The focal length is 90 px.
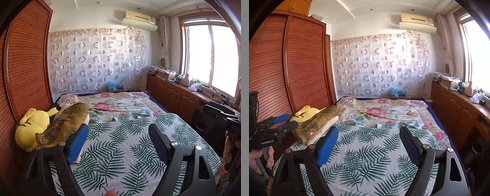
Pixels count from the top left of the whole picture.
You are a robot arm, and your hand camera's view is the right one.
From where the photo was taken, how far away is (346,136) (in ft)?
1.467

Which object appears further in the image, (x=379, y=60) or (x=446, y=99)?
(x=379, y=60)

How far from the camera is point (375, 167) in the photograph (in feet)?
0.917

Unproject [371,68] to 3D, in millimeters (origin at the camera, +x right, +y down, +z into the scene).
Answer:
(34, -760, 1963)

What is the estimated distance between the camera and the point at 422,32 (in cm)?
137.4

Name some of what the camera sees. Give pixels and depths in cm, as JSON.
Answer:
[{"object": "sheet", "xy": [369, 158], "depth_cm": 32.0}]

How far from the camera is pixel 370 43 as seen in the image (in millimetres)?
1740

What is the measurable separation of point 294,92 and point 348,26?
76.93 inches

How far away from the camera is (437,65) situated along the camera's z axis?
1602 millimetres

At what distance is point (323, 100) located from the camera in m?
1.211

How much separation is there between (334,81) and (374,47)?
127.8 centimetres

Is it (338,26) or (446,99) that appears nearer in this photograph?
(446,99)

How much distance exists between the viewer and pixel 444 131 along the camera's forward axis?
0.696 meters

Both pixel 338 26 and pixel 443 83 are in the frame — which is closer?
pixel 443 83

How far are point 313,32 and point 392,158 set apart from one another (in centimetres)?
144.7

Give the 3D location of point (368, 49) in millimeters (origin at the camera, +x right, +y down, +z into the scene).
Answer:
(-28, -1158, 1800)

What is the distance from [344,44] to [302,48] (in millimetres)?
1372

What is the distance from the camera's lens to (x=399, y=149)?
345 millimetres
